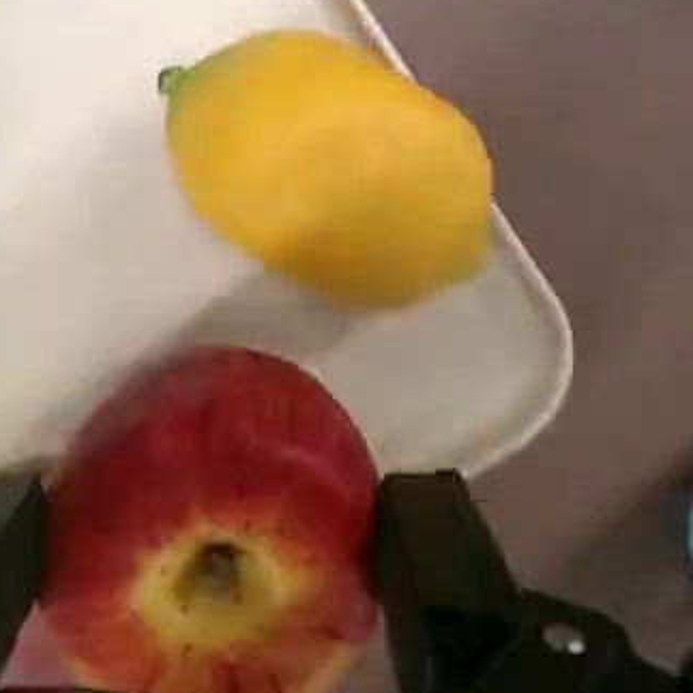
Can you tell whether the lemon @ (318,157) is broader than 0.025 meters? Yes.
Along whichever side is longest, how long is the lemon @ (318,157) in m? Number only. 0.09
